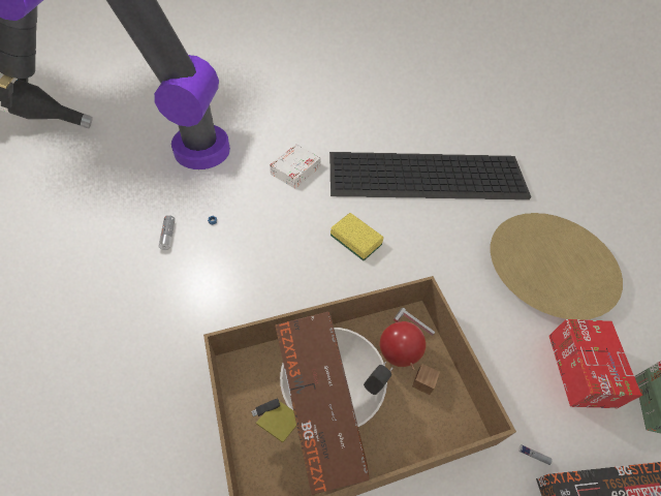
### How far does the camera sit from the surface at [408, 298]? (in cm)
76.1 cm

### How much distance separates the camera from the box at [593, 364]? (in cm)
66.5 cm

### Tell me the distance between the camera and the surface at [13, 278]. (in cm)
77.8 cm

